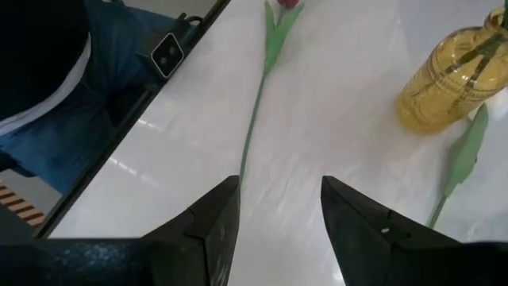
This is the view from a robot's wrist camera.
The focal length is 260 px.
[request] If the camera panned left, would the yellow vase's distance from the centre of the view grow?
[reply] yes
[request] Counting pixel columns from the left edge, does the yellow vase come before the middle column?
[reply] no
[request] Sweeping upward from the bottom border of the picture, would the yellow vase be reached after the broad green leaf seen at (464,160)?
[reply] yes
